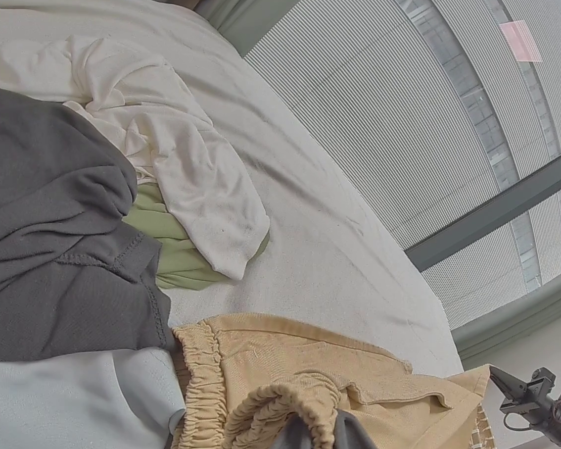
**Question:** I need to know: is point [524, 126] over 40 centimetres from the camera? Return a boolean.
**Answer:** true

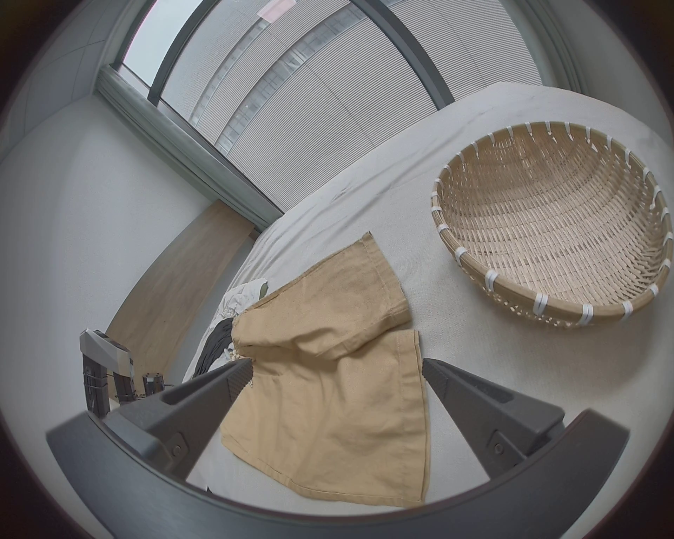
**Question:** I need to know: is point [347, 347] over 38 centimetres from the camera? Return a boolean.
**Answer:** false

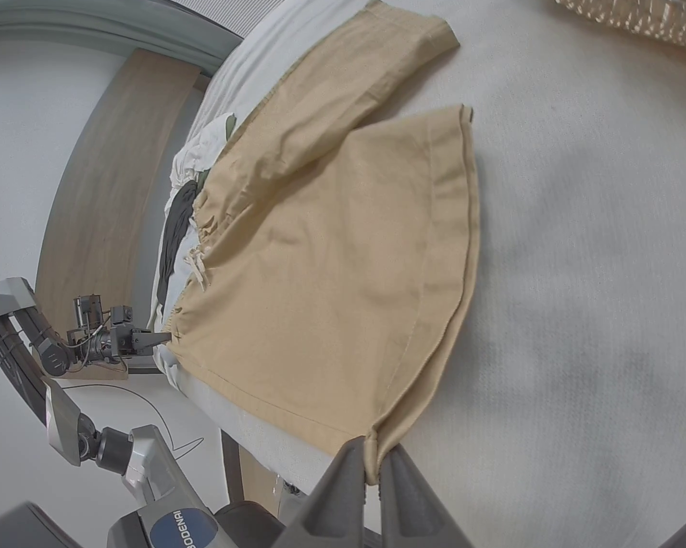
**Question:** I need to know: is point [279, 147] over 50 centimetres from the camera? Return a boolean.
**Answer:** false

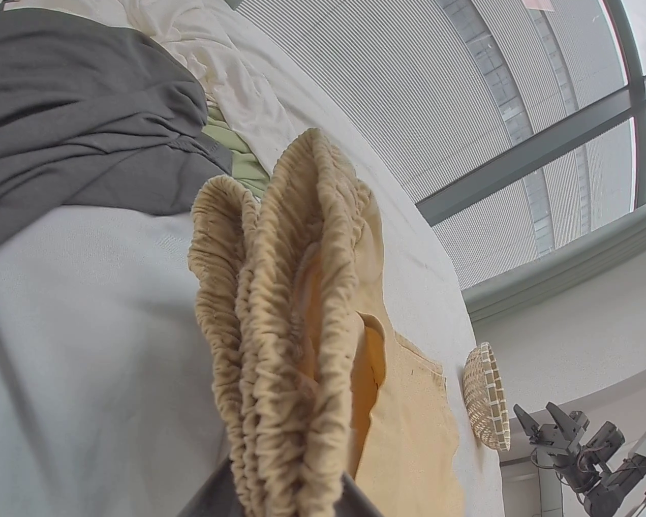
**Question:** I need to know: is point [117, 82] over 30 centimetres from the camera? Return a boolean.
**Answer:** false

